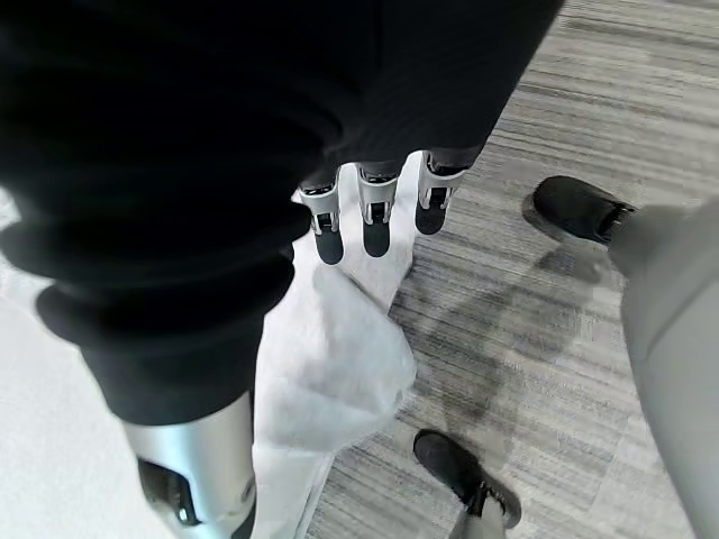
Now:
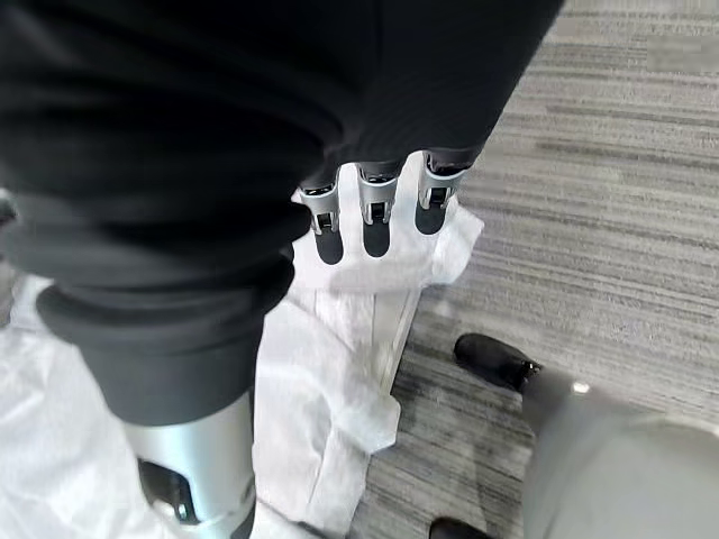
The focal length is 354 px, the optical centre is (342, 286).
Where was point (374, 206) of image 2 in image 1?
on the gripper
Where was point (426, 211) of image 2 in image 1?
on the gripper
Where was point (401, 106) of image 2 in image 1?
on the gripper
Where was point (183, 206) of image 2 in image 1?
on the gripper
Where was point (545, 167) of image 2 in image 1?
[603, 35]
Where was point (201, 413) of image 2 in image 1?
on the gripper
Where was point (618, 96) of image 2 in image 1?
out of view
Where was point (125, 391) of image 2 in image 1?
on the gripper
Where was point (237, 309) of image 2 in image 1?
on the gripper
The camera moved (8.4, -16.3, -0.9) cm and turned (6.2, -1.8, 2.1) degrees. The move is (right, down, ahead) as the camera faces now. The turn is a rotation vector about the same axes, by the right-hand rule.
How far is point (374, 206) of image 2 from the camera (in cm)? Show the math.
In image 1: it moves with the camera, so can't triangulate
Estimated depth: about 17.1 cm
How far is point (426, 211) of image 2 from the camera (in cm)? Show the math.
In image 1: it moves with the camera, so can't triangulate
Estimated depth: about 18.5 cm
